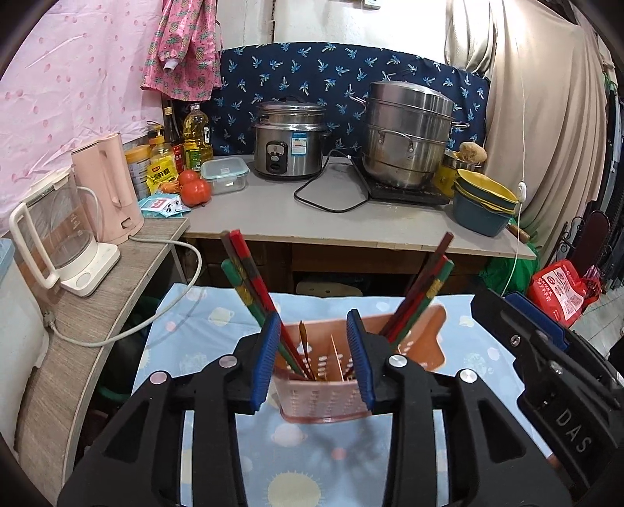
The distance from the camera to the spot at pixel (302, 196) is 68.9 cm.
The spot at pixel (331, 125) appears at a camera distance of 92.3 cm.
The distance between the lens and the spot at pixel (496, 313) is 9.1 cm.
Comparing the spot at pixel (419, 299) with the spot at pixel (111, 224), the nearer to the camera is the spot at pixel (419, 299).
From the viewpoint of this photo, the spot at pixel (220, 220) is 56.3 cm away.
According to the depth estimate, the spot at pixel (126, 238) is 43.0 cm from the camera.
